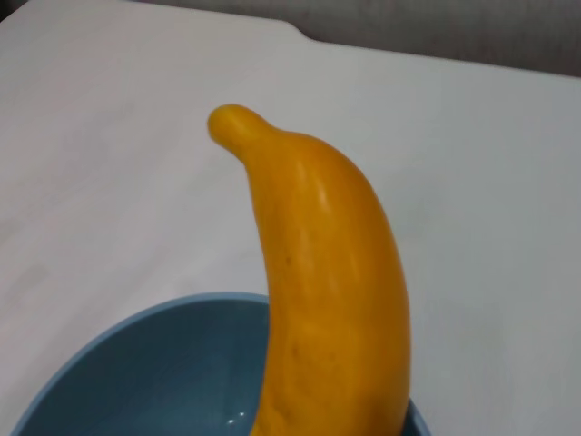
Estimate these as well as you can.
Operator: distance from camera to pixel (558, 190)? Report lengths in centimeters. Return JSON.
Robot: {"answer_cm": 37.8}
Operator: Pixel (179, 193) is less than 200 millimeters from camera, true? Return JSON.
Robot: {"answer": false}
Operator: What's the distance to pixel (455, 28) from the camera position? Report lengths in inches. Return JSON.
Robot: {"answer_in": 19.9}
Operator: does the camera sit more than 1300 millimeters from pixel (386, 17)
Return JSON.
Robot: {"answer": false}
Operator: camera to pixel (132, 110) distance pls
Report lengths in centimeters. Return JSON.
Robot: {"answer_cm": 51.4}
